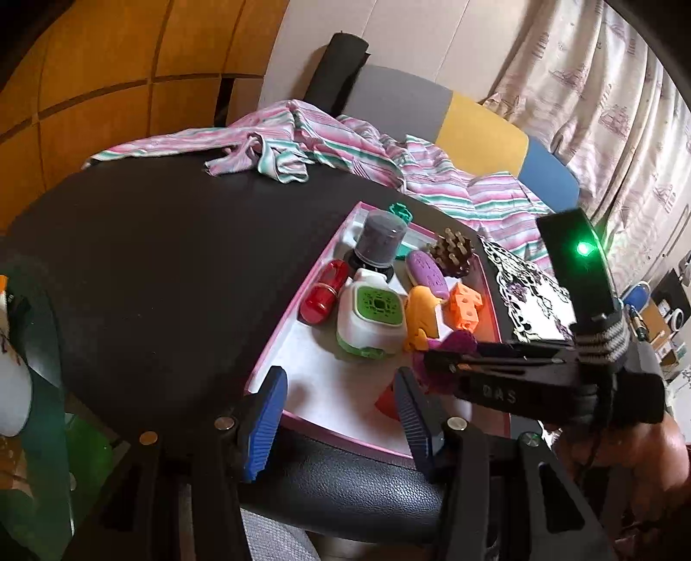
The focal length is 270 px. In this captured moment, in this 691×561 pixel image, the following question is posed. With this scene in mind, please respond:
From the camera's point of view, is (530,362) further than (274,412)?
Yes

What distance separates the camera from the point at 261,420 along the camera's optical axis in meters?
0.078

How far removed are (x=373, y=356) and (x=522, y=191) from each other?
94.0 cm

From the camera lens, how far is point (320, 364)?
19.4cm

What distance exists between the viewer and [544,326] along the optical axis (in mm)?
341

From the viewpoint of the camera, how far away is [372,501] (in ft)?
0.440

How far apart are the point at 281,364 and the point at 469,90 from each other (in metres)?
1.396

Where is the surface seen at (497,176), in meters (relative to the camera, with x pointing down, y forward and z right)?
(-0.453, 0.759, 0.572)

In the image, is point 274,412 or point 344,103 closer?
point 274,412

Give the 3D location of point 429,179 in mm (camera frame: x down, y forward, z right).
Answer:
(-350, 672, 257)

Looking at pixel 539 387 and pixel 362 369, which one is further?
pixel 362 369

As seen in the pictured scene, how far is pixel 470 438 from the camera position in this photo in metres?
0.064

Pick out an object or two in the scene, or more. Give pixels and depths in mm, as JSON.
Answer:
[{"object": "black tabletop", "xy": [164, 268], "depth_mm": 216}]

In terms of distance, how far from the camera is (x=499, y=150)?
80.3 centimetres

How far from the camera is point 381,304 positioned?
7.82 inches

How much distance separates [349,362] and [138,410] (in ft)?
0.530

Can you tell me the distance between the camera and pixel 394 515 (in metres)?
0.129

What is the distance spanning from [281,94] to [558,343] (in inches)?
58.70
